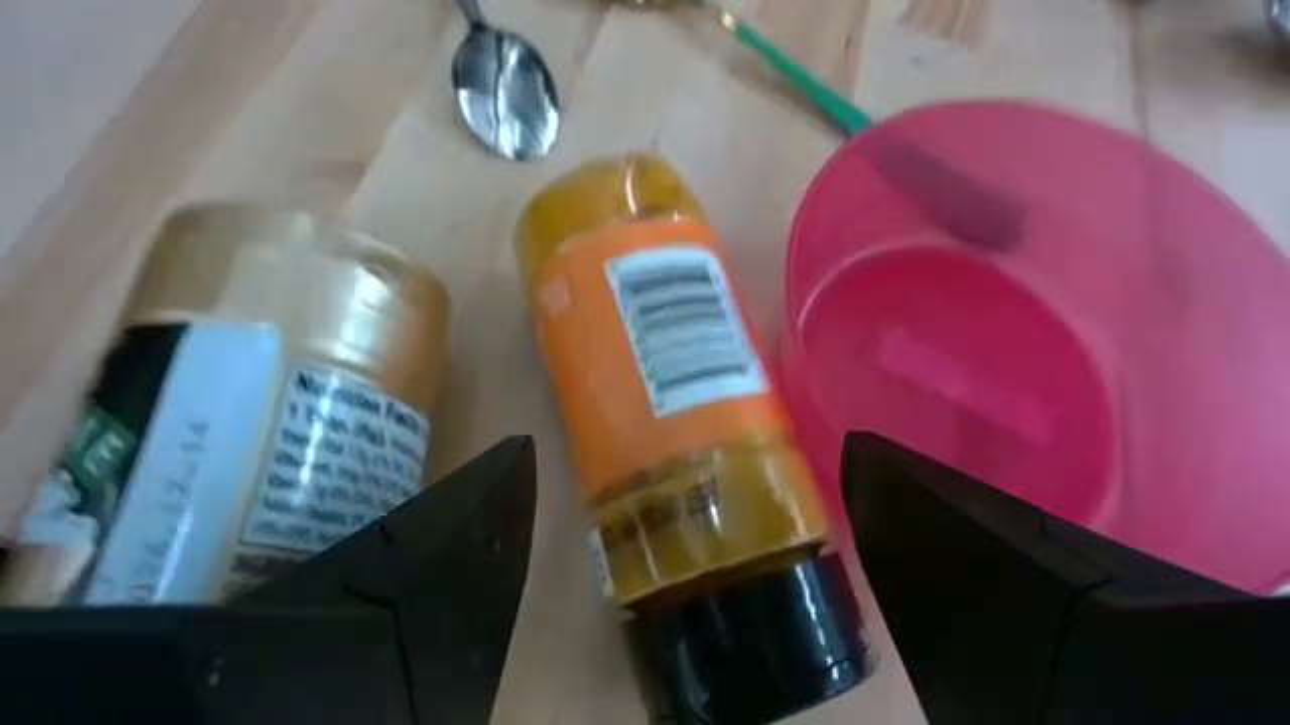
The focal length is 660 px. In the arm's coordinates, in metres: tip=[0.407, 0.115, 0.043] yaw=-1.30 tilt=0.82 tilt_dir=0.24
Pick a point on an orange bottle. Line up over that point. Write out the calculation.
Orange bottle: pixel (676, 393)
Where the gripper would land: (702, 475)
Offset right in the picture ≈ -0.004 m
Offset up in the picture ≈ 0.015 m
Picture right, in the arm's axes = (cos(yaw), sin(yaw)) = (cos(-1.30), sin(-1.30)) = (0.267, -0.964)
Picture up, in the arm's axes = (-sin(yaw), cos(yaw)) = (0.964, 0.267)
Move = offset right × picture right + offset up × picture up = -0.004 × (0.267, -0.964) + 0.015 × (0.964, 0.267) = (0.013, 0.008) m
New position = tip + move = (0.407, 0.115) + (0.013, 0.008) = (0.420, 0.123) m
Distance to move = √(0.013² + 0.008²) = 0.015 m
Lined up before the move (within 0.02 m)? 0.015 < 0.02, so yes
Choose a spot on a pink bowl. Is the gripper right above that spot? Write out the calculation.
Pink bowl: pixel (990, 345)
Where the gripper would land: (702, 475)
Offset right in the picture ≈ 0.088 m
Offset up in the picture ≈ 0.052 m
Picture right, in the arm's axes = (cos(yaw), sin(yaw)) = (cos(-1.30), sin(-1.30)) = (0.267, -0.964)
Picture up, in the arm's axes = (-sin(yaw), cos(yaw)) = (0.964, 0.267)
Move = offset right × picture right + offset up × picture up = 0.088 × (0.267, -0.964) + 0.052 × (0.964, 0.267) = (0.074, -0.071) m
New position = tip + move = (0.407, 0.115) + (0.074, -0.071) = (0.481, 0.044) m
Distance to move = √(0.074² + (-0.071)²) = 0.103 m
Lined up (within 0.02 m)? 0.103 ≥ 0.02, so no
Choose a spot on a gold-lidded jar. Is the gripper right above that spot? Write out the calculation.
Gold-lidded jar: pixel (265, 444)
Where the gripper would land: (702, 475)
Offset right in the picture ≈ -0.069 m
Offset up in the picture ≈ 0.001 m
Picture right, in the arm's axes = (cos(yaw), sin(yaw)) = (cos(-1.30), sin(-1.30)) = (0.267, -0.964)
Picture up, in the arm's axes = (-sin(yaw), cos(yaw)) = (0.964, 0.267)
Move = offset right × picture right + offset up × picture up = -0.069 × (0.267, -0.964) + 0.001 × (0.964, 0.267) = (-0.017, 0.067) m
New position = tip + move = (0.407, 0.115) + (-0.017, 0.067) = (0.390, 0.182) m
Distance to move = √((-0.017)² + 0.067²) = 0.069 m
Lined up (within 0.02 m)? 0.069 ≥ 0.02, so no
